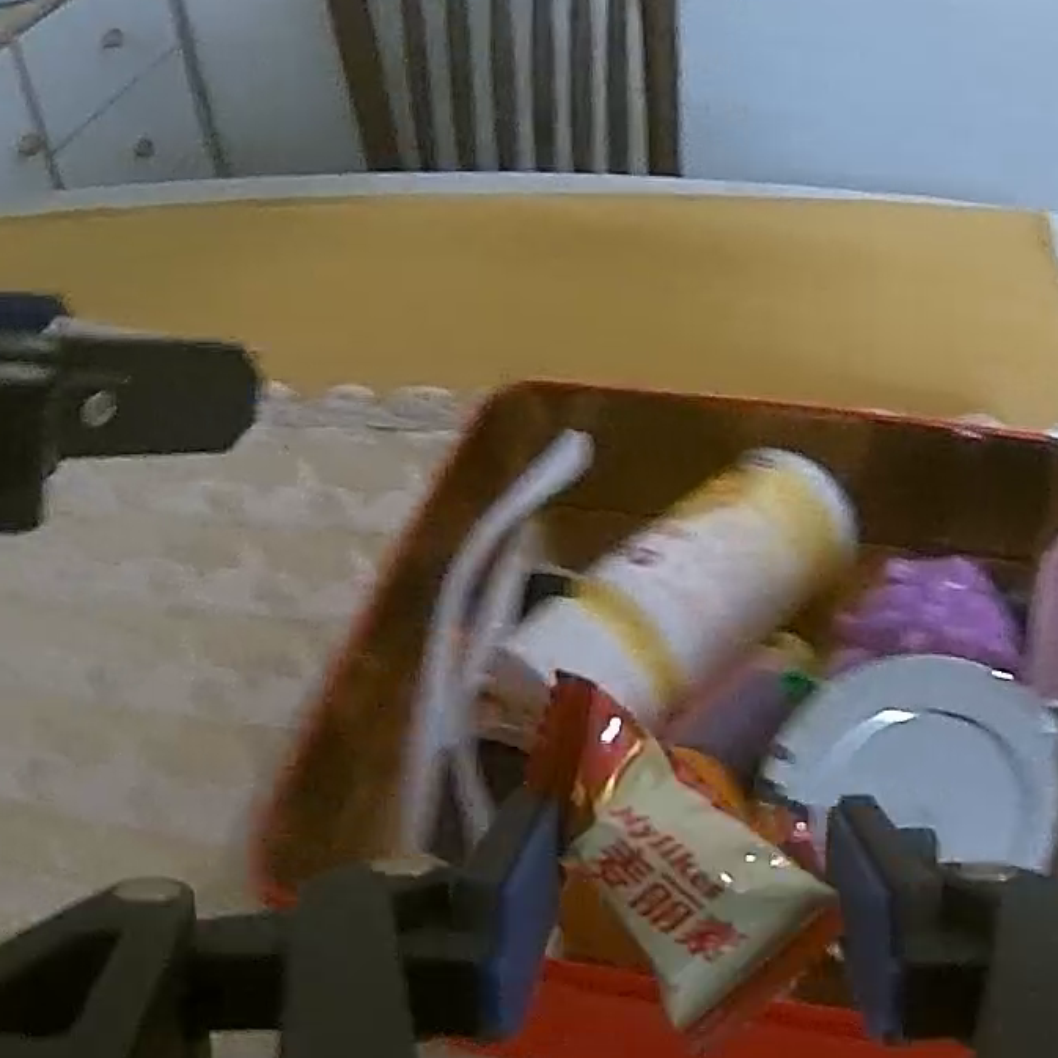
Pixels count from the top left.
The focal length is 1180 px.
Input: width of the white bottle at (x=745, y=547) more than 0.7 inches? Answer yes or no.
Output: Yes
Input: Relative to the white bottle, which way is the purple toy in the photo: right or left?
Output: Right
